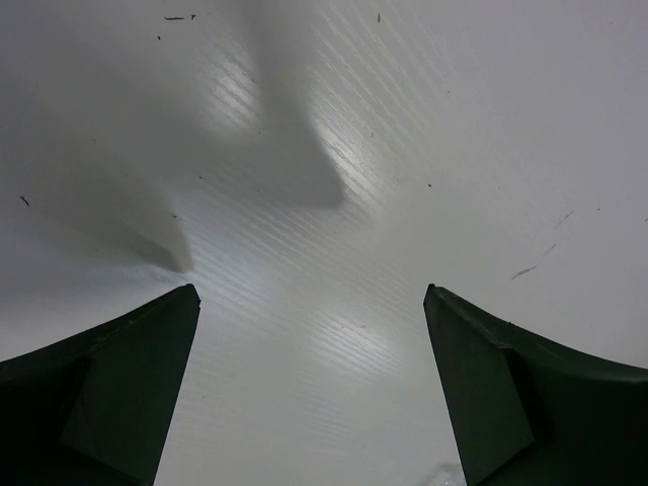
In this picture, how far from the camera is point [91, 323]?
~15 centimetres
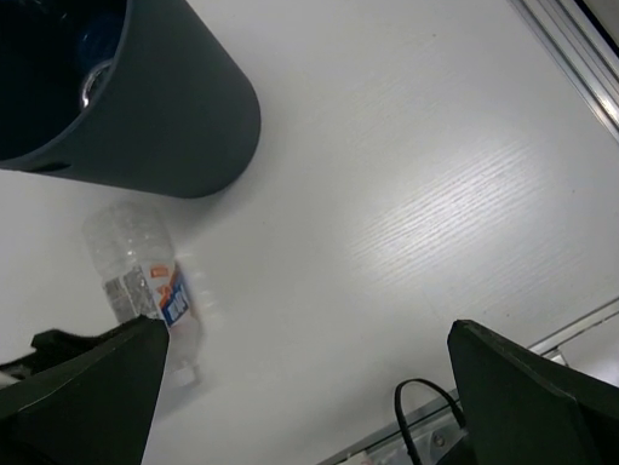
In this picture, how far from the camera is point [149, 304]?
~46 centimetres
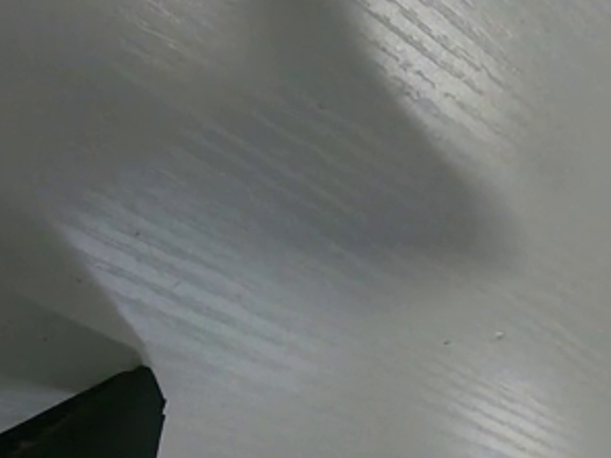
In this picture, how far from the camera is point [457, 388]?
~18 centimetres
